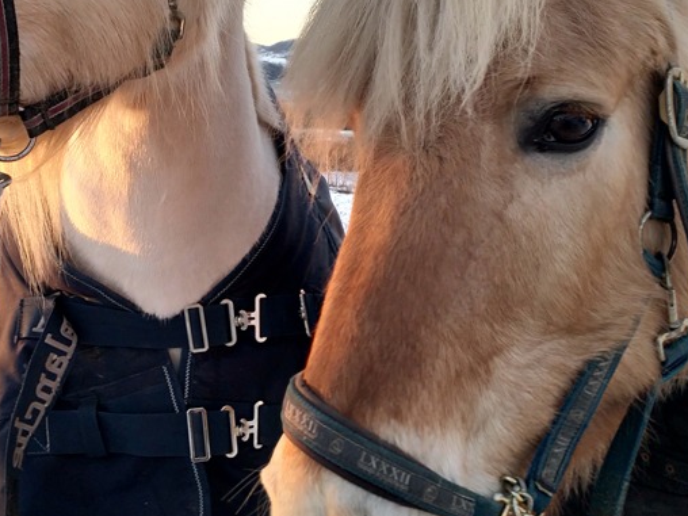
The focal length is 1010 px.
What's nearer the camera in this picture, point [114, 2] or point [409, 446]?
Point [409, 446].

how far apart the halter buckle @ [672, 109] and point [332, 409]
12.2 inches.

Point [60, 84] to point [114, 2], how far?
3.2 inches.

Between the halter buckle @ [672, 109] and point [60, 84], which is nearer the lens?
The halter buckle @ [672, 109].

